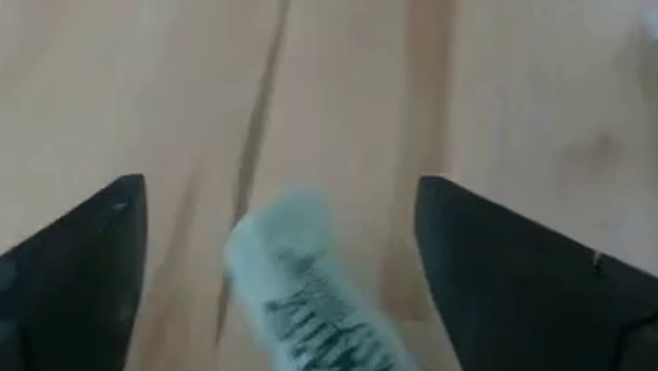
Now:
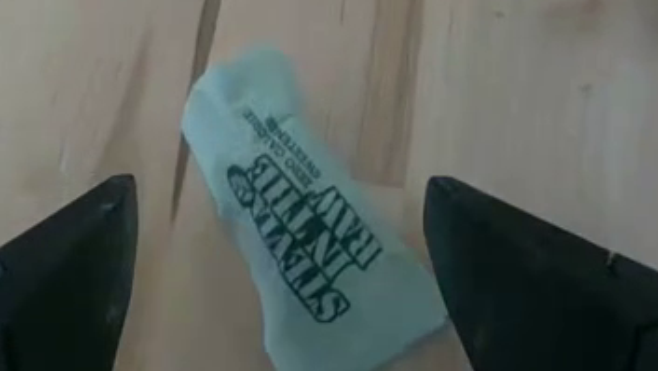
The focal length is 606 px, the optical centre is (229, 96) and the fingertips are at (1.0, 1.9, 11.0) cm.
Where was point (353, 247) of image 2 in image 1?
out of view
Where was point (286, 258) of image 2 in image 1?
out of view
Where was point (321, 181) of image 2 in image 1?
[352, 318]
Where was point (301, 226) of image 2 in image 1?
[334, 361]
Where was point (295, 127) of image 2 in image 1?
[328, 265]
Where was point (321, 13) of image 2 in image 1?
[352, 156]
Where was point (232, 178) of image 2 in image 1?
[269, 313]
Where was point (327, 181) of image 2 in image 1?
[358, 318]
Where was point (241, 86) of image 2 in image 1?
[278, 228]
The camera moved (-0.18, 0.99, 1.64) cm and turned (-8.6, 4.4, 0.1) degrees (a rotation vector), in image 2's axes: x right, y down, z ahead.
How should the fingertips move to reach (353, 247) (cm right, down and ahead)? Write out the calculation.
In image 1: out of view, so can't triangulate
Estimated depth ~ 10.7 cm
Right of the camera = (x - centre x) * depth / focal length = (353 - 229) * 10.7 / 606 = 2.2 cm
Down from the camera = (y - centre y) * depth / focal length = (247 - 96) * 10.7 / 606 = 2.7 cm
Offset = (right, down, depth) - fingertips = (2.2, 2.7, 10.7) - (1.0, 1.9, 11.0) = (1.2, 0.8, -0.3) cm
Between the fingers? yes
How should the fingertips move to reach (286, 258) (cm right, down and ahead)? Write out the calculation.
In image 1: out of view, so can't triangulate
Estimated depth ~ 10.6 cm
Right of the camera = (x - centre x) * depth / focal length = (286 - 229) * 10.6 / 606 = 1.0 cm
Down from the camera = (y - centre y) * depth / focal length = (258 - 96) * 10.6 / 606 = 2.8 cm
Offset = (right, down, depth) - fingertips = (1.0, 2.8, 10.6) - (1.0, 1.9, 11.0) = (0.0, 0.9, -0.4) cm
Between the fingers? yes
